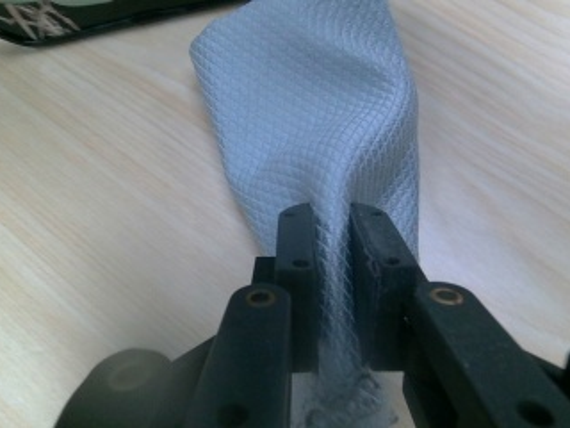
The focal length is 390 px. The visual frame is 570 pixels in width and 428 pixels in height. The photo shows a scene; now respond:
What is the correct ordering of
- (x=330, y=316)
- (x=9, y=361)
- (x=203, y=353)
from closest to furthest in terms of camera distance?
(x=203, y=353) → (x=330, y=316) → (x=9, y=361)

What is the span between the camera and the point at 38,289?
13.7 cm

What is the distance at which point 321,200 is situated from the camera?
0.303 feet

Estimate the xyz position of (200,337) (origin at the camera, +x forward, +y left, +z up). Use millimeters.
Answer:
(130, 28, -41)

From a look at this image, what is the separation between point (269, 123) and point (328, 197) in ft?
0.127

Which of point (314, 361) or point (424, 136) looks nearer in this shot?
point (314, 361)

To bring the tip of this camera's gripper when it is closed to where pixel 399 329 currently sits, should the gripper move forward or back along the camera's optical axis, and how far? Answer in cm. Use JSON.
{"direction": "back", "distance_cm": 3.8}

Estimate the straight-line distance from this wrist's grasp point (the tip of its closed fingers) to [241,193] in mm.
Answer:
29

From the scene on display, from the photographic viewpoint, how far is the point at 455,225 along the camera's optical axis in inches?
5.22

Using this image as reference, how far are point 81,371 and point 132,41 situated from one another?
0.413 ft

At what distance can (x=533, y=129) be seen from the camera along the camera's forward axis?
0.139 meters

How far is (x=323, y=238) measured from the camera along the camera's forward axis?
0.294 feet

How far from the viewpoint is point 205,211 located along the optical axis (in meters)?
0.140

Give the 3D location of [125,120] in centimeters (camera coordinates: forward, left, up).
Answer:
(15.0, 6.1, 3.6)

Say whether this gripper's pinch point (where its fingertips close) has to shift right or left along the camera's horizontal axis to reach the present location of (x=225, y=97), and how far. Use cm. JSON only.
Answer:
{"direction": "left", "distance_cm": 3.1}

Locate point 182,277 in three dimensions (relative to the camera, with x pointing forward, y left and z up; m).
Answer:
(0.135, 0.035, -0.022)

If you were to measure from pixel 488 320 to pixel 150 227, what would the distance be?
113 millimetres

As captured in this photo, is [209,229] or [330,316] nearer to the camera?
[330,316]

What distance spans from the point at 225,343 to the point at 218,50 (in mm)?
100

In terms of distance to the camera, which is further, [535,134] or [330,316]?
[535,134]

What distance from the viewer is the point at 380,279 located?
0.072 m

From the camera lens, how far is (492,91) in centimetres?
14.3

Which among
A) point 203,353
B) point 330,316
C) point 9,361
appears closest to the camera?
point 203,353

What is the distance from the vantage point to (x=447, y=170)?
0.137 m

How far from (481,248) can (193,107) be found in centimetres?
11.7

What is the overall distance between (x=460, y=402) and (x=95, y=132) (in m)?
0.149

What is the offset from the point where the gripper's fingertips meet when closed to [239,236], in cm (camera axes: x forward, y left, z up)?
(2.5, 2.8, -0.1)
